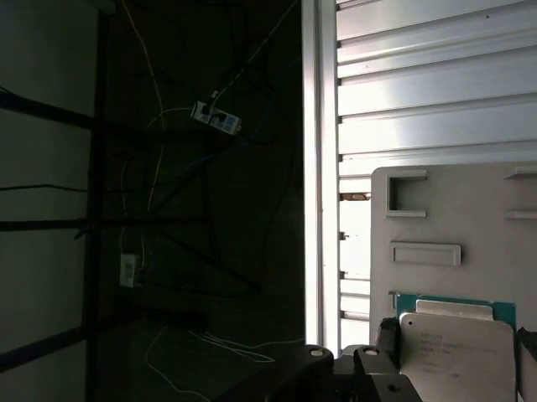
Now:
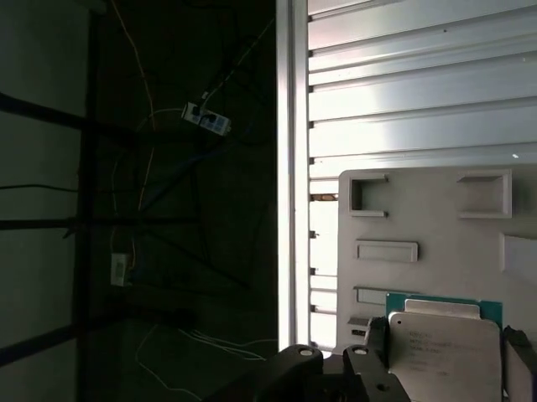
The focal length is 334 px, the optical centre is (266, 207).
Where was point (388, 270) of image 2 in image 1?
[426, 274]
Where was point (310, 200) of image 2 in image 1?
[339, 200]
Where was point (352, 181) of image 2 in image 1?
[390, 179]
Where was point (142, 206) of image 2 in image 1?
[151, 206]
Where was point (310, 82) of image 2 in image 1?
[339, 74]
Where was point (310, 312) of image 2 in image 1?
[340, 318]
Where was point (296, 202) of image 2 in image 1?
[324, 201]
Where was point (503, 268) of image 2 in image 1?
out of view
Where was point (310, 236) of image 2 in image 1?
[340, 238]
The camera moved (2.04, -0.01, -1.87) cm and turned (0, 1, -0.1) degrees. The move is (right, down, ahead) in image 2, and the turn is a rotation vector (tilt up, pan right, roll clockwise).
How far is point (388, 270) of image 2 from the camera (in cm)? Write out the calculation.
Same point in image 1: (426, 274)
Lens distortion: small
Without the rotation = (426, 274) rotated by (0, -1, 0.1) degrees = (419, 274)
Shift in x = 419 - 388 = 31 px
Pixels from centre = 419 - 266 = 153 px
Depth = (focal length * move right - pixels from centre * move ahead) / shift = (334 * 2.04 - 153 * (-1.87)) / 31 = (681.36 - (-286.11)) / 31 = 967.47 / 31 = 31.2 cm
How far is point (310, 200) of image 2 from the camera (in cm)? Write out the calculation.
Same point in image 1: (339, 200)
Lens distortion: small
Without the rotation = (339, 200) rotated by (0, -1, 0.1) degrees = (333, 200)
Shift in x = 333 - 310 = 23 px
Pixels from centre = 333 - 266 = 67 px
Depth = (focal length * move right - pixels from centre * move ahead) / shift = (334 * 2.04 - 67 * (-1.87)) / 23 = (681.36 - (-125.29)) / 23 = 806.65 / 23 = 35.1 cm
